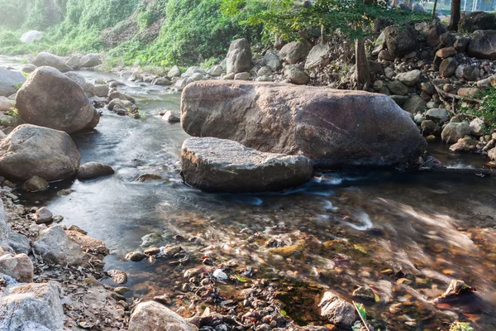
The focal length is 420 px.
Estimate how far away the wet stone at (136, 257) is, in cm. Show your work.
Endpoints: (125, 256), (145, 256)
Physical size ≈ 22.3 cm
Size in pixels = 145 − 125 = 20 px
Depth = focal length × physical size / size in pixels = 420 × 22.3 / 20 = 468.3 cm
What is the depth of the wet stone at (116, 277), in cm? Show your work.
Endpoints: (107, 274), (126, 274)
Physical size ≈ 19.2 cm
Size in pixels = 126 − 107 = 19 px
Depth = focal length × physical size / size in pixels = 420 × 19.2 / 19 = 424.4 cm
